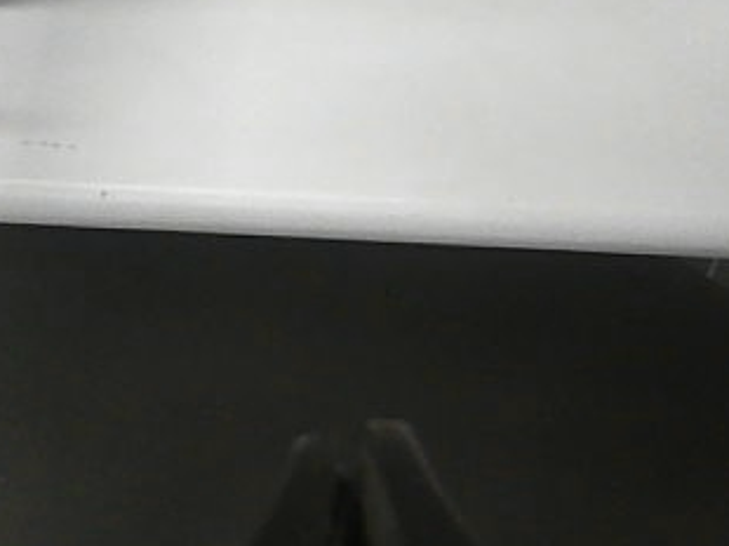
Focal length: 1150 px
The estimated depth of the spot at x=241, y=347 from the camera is 1135 millimeters.
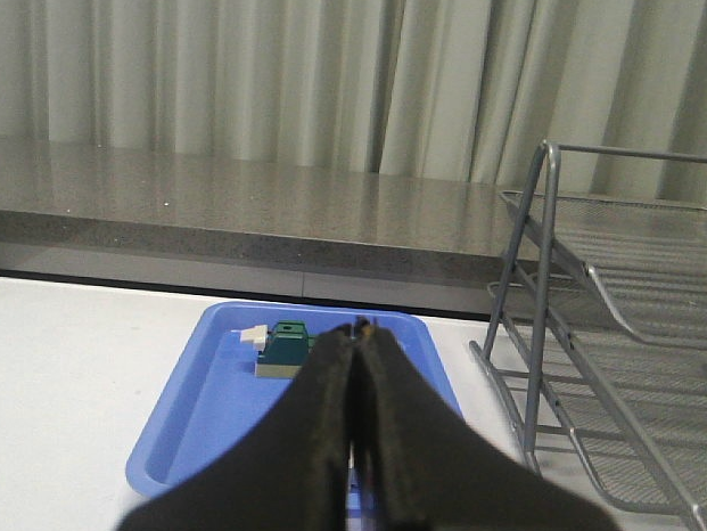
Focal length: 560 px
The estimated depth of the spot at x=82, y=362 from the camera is 579 millimeters.
